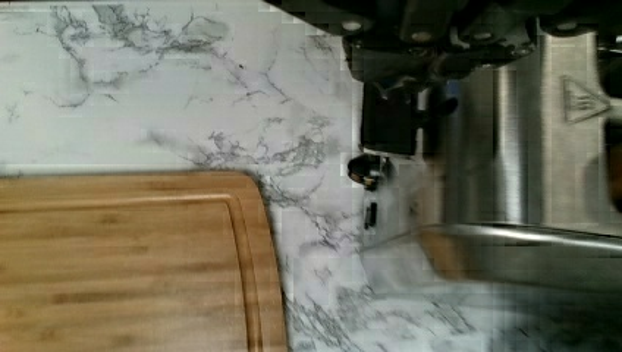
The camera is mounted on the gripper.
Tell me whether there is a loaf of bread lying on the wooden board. No, there is no bread on the visible part of the wooden board.
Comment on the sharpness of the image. Somewhat blurry, especially on the right.
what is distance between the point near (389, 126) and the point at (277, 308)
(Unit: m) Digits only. 0.164
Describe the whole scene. A wooden cutting board with a groove near its edge lies on a white marble-patterned surface at the lower left. On the right is a shiny metal appliance with a triangular warning symbol. Dark gripper parts reach in from the top of the view.
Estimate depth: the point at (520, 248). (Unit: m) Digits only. 0.173
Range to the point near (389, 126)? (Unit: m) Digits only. 0.217
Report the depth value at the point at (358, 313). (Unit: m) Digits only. 0.336
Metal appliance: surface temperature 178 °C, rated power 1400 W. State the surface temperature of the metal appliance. The surface temperature of the metal appliance is 178 °C.
